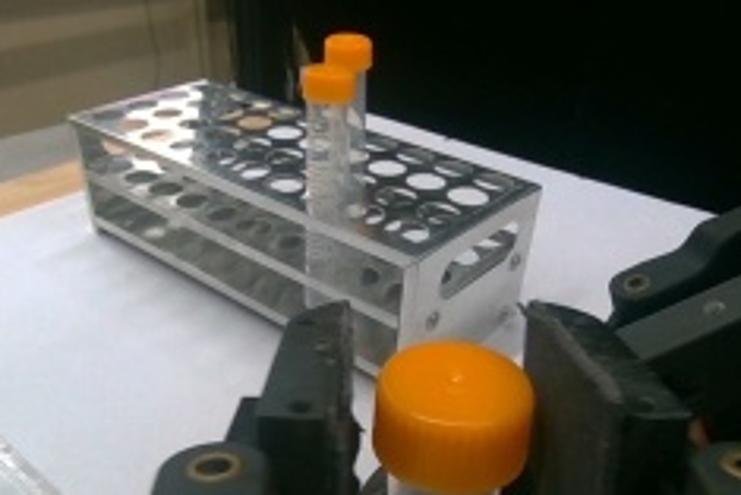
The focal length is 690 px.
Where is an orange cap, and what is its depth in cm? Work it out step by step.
Pixel: (455, 405)
Opposite edges: (376, 407), (526, 429)
Apparent size = √((526 - 376)² + (429 - 407)²) = 152 px
Real size ≈ 2.0 cm
Distance from the camera = focal length · real size / apparent size = 690 · 2.0 / 152 = 9.1 cm
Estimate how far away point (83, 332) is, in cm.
34.1
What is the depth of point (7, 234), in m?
0.419
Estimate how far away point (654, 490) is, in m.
0.073
